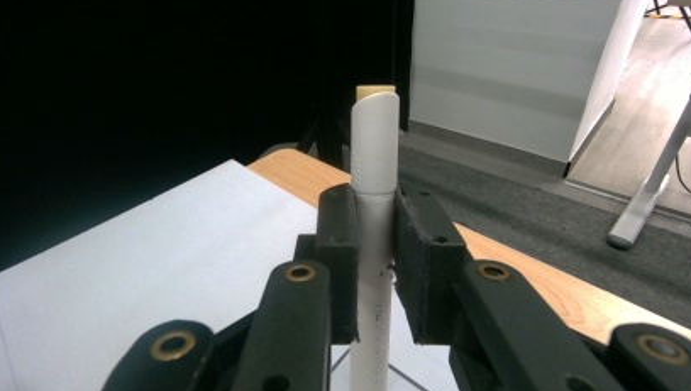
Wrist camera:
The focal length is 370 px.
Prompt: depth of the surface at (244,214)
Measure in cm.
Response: Roughly 43.5 centimetres from the viewpoint.

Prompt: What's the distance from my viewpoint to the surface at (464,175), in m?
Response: I'd estimate 1.592 metres.

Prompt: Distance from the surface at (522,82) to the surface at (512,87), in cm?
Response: My estimate is 4.4 centimetres.

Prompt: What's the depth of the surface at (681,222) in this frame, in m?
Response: About 1.271 metres from the camera.

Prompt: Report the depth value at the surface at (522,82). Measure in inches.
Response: Its depth is about 56.4 inches.

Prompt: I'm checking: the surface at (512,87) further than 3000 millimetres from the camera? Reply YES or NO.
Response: NO

